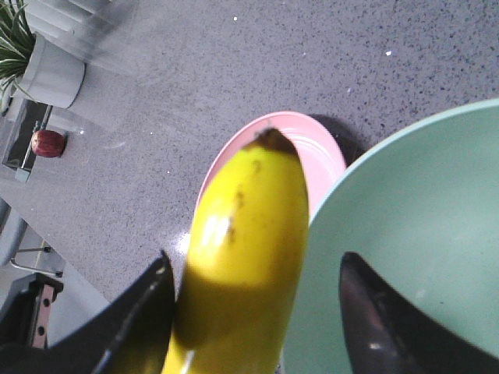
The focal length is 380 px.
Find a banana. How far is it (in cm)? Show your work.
Pixel: (250, 224)
Endpoints: (189, 245), (300, 267)
Size in pixels = √((300 - 189)² + (267 - 245)²) = 113 px
True size ≈ 3.2 cm
Depth = focal length · true size / size in pixels = 380 · 3.2 / 113 = 10.8 cm
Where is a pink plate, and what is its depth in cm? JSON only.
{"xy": [323, 161], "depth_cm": 32.7}
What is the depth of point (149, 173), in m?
0.596
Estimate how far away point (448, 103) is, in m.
0.275
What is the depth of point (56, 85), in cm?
102.7
